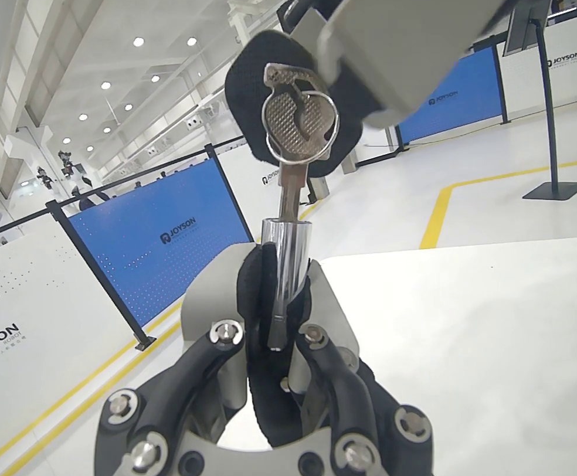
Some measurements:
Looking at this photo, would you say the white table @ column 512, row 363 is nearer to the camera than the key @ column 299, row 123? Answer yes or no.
no
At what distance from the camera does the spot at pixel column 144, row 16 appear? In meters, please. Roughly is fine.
approximately 4.02m
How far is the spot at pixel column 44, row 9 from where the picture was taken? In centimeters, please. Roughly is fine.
approximately 312cm
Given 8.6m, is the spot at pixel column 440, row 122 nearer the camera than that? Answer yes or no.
yes
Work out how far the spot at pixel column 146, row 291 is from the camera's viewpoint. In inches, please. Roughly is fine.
approximately 85in
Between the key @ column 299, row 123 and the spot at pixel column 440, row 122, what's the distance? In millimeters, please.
approximately 5324mm
